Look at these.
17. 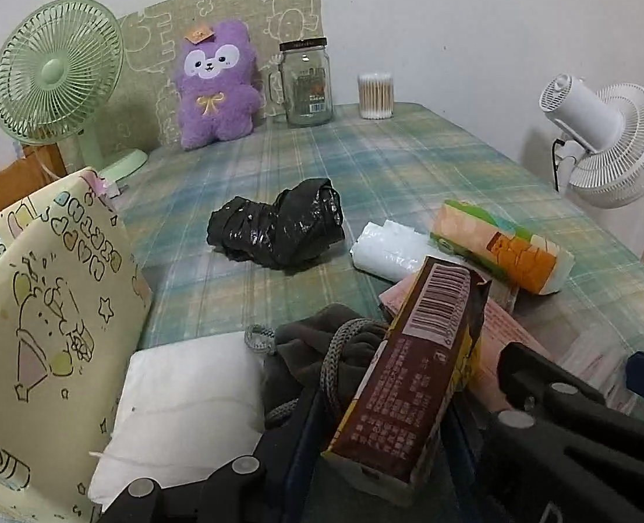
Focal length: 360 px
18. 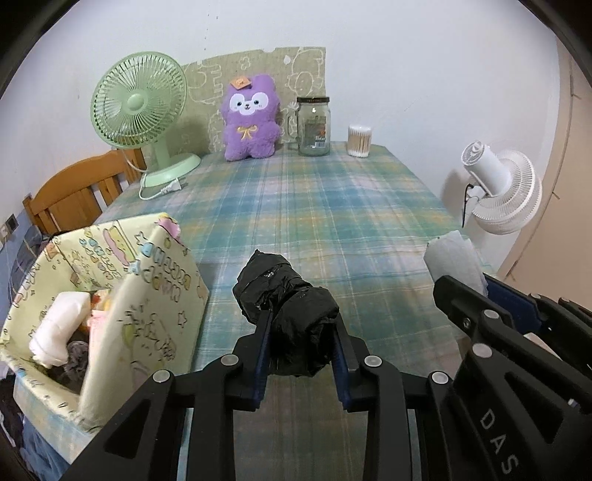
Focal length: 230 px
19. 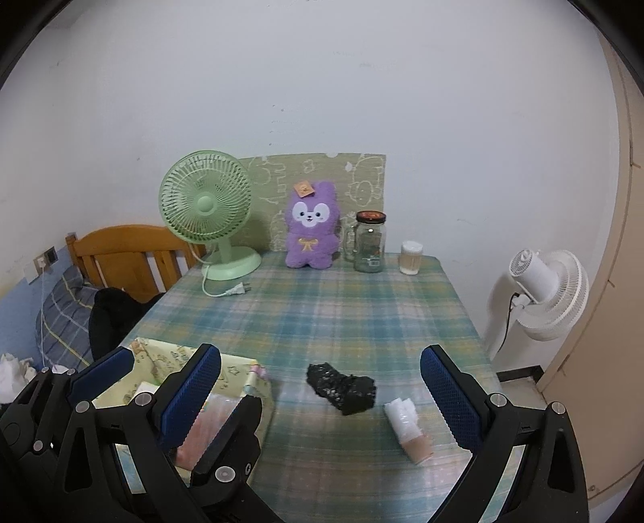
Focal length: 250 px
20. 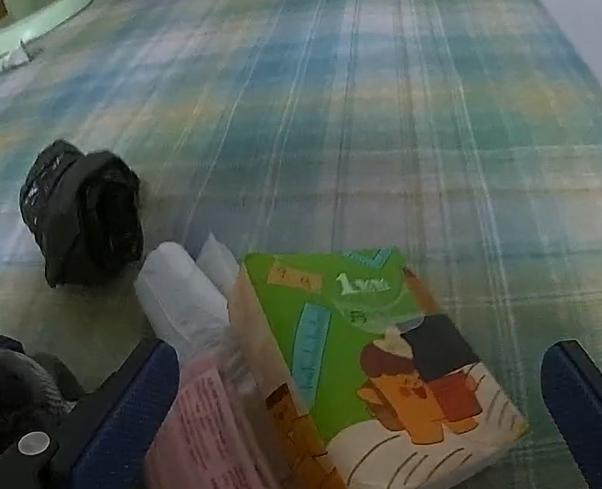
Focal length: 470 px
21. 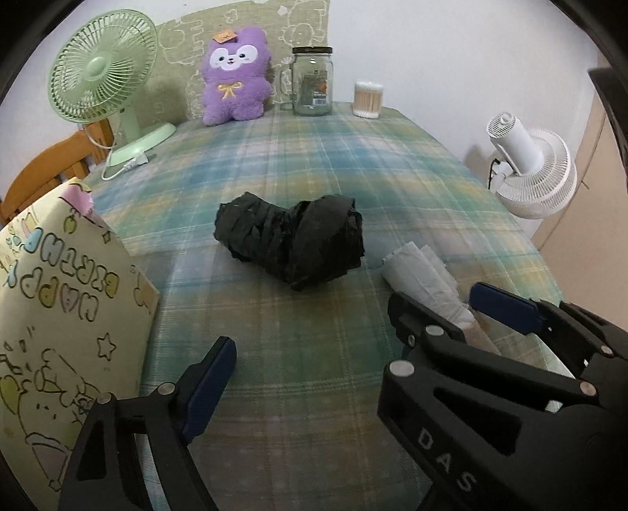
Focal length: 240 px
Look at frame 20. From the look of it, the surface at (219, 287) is 146 millimetres from the camera.
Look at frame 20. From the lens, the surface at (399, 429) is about 90 millimetres away.
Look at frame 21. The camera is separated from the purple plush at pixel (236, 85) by 314 millimetres.
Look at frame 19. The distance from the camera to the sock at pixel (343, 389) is 293 millimetres.
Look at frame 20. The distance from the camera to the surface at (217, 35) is 329 millimetres.
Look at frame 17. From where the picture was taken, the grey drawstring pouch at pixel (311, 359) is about 124 millimetres away.
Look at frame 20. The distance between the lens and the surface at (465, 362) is 113 millimetres.
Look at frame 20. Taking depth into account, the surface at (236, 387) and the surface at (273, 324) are 30 millimetres apart.
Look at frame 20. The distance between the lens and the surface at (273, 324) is 108 millimetres.
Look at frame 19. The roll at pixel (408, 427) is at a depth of 246 millimetres.
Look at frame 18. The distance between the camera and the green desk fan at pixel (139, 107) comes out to 281 millimetres.
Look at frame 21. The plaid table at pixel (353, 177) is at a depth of 226 millimetres.
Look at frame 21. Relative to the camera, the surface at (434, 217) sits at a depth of 191 millimetres.
